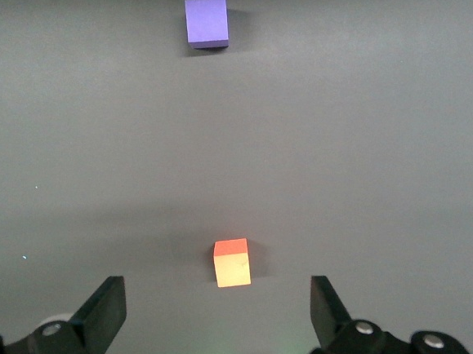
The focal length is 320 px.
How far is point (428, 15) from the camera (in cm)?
52.2
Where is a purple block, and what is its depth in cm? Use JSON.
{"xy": [207, 28], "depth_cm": 47.3}
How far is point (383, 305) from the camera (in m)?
0.645
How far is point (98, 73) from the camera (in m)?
0.543
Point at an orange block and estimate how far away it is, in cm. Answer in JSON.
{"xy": [231, 252], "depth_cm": 57.0}
